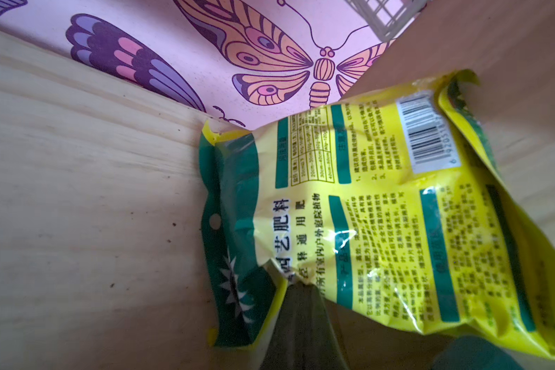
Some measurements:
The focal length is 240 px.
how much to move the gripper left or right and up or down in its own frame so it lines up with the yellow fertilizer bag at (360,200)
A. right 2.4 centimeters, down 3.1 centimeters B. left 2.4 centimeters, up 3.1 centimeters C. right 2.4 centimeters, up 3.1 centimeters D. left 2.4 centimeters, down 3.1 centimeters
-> C
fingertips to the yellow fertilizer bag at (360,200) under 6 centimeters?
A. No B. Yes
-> B
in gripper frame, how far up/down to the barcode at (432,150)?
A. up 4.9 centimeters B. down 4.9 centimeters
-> A
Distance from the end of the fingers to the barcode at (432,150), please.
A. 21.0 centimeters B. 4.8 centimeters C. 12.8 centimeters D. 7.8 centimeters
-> D
